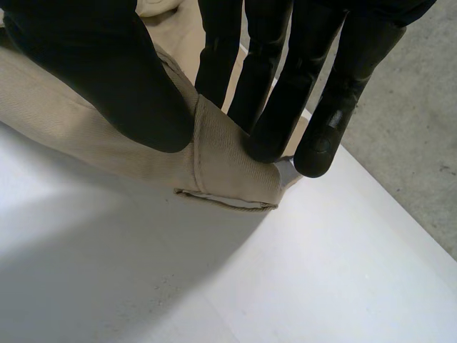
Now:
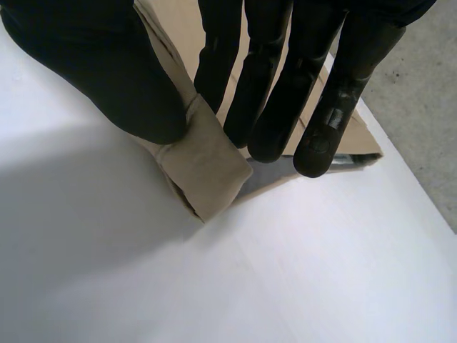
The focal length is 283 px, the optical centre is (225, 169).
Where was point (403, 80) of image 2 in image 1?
[362, 110]
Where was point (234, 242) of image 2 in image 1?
[221, 319]
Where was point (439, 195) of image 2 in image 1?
[421, 214]
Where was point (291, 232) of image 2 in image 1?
[283, 291]
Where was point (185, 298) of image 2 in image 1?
out of view
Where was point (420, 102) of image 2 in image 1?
[383, 128]
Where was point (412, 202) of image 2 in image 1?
[398, 227]
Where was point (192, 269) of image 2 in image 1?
out of view
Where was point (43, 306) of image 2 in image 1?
out of view
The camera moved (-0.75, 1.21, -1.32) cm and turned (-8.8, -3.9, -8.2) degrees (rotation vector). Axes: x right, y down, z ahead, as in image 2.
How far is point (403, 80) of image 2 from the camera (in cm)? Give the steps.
Same point in image 1: (362, 110)
Lens distortion: small
With the camera's turn undone = (362, 110) rotated by (8.8, 3.9, 8.2) degrees = (404, 83)
Disparity in y = 83 - 80 = 3 px, too small to triangulate
Depth by eye ≈ 55.8 cm
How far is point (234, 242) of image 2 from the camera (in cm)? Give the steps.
Same point in image 1: (221, 319)
Lens distortion: small
With the camera's turn undone = (221, 319) rotated by (8.8, 3.9, 8.2) degrees = (223, 267)
Disparity in y = 267 - 242 = 25 px
Pixels from centre = 267 - 169 = 98 px
Depth = (focal length * move down - pixels from centre * move ahead) / disparity = (283 * 1.21 - 98 * (-1.32)) / 25 = (342.43 - (-129.36)) / 25 = 471.79 / 25 = 18.9 cm
